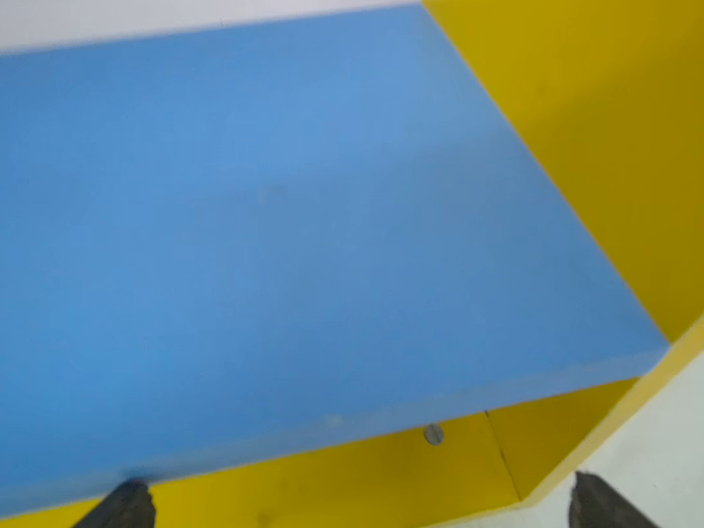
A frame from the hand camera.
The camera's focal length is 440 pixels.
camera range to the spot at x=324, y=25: 20.3 cm
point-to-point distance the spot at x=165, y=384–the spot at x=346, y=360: 4.3 cm
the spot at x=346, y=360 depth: 10.6 cm
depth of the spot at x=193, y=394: 10.2 cm
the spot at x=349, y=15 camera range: 20.7 cm
